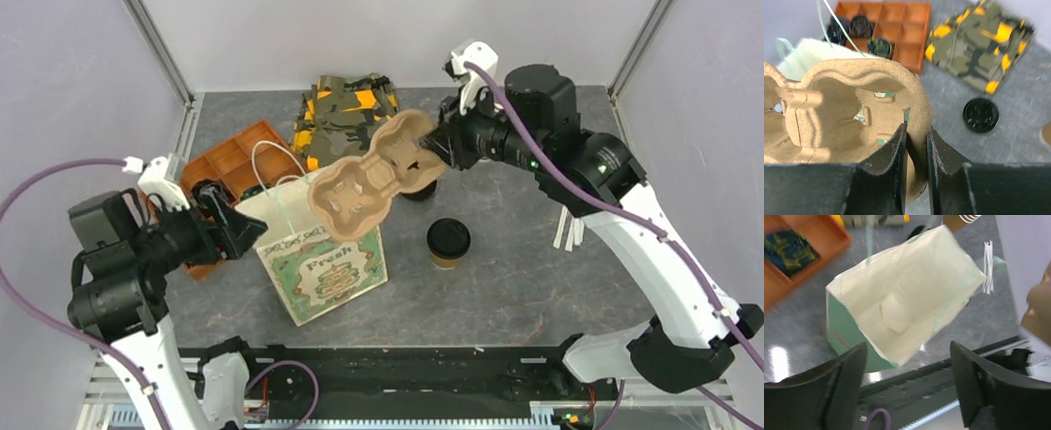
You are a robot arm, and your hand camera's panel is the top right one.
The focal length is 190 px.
Input: Give the straight-line distance between the loose black lid located at <981, 115> and the tool tip. Answer in cm.
Output: It measures 39.8 centimeters.
